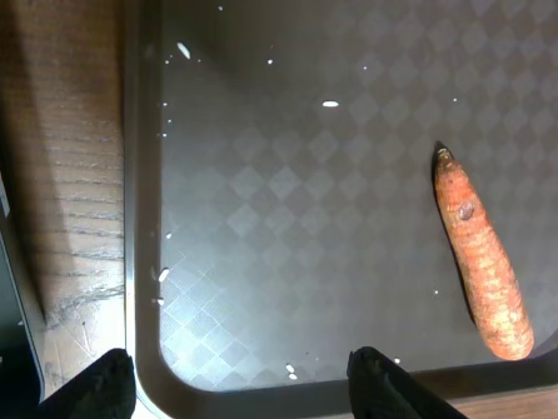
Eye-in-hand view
Input: The carrot stick, left or right of the fingertips, and how much? Report lengths in millimetres. Tell me briefly.
Output: 125 mm right or so.
Input: What is the remaining forward travel for the fingers to reach the black tray at (280, 208)? Report lengths in millimetres. Tell me briefly.
Output: The black tray at (280, 208): 105 mm.
Input: what's the side-to-side gap from the fingers to the black tray at (280, 208)
Report lengths in millimetres. Tell me briefly.
Output: Estimate: 20 mm right.
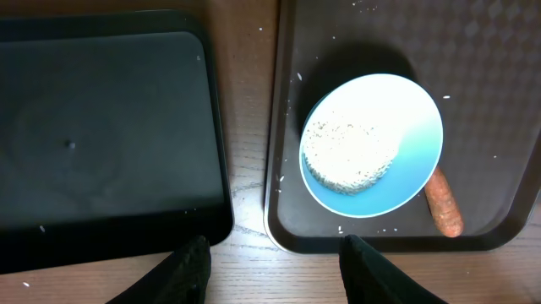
Input: The black tray at (115, 185), left or right of the fingertips, and how much? Report lengths in millimetres. Tell me briefly.
Output: 143 mm left or so.
Input: What is the remaining forward travel for the fingers to reach the black tray at (115, 185)? Report lengths in millimetres. Tell me briefly.
Output: The black tray at (115, 185): 139 mm.
